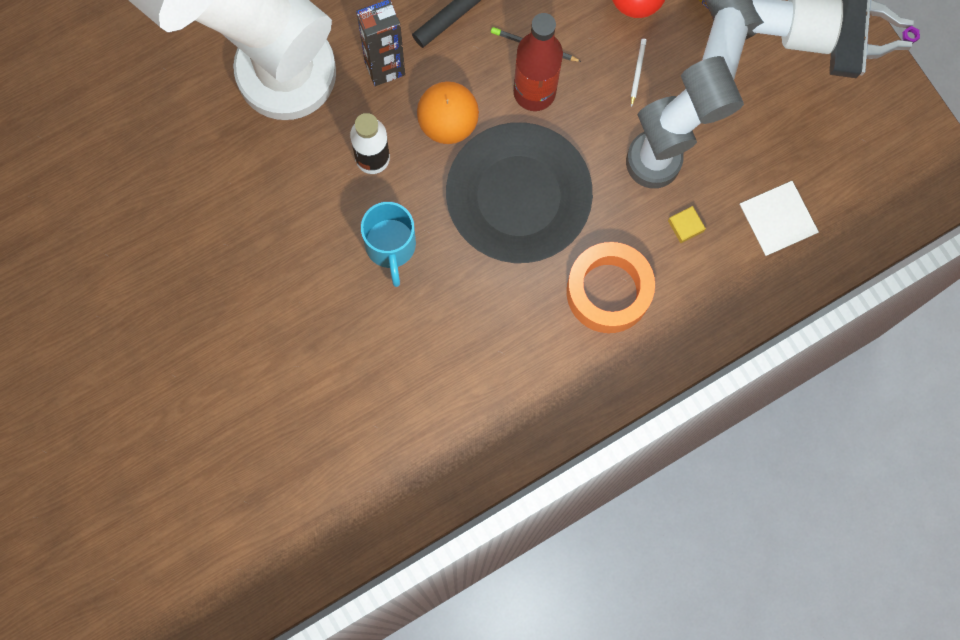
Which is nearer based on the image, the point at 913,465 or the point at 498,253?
the point at 498,253

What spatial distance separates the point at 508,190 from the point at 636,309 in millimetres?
246

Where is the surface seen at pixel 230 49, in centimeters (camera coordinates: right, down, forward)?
(-34.8, -37.8, 209.4)

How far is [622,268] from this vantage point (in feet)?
6.674

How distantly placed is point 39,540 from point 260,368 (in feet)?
1.183

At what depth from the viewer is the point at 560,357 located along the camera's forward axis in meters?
2.009

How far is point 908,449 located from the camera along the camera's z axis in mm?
2790

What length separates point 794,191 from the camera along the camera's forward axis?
205.9 cm

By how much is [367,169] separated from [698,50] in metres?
0.495

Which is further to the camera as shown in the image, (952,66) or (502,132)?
(952,66)

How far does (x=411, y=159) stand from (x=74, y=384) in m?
0.544

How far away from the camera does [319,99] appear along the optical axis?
2.051 metres

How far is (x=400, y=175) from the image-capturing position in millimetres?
2059

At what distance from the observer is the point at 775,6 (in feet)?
6.257

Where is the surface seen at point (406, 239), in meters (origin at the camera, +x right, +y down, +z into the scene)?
(-0.100, -0.109, 2.036)

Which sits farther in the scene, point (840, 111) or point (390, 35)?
point (840, 111)

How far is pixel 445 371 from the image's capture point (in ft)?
6.571
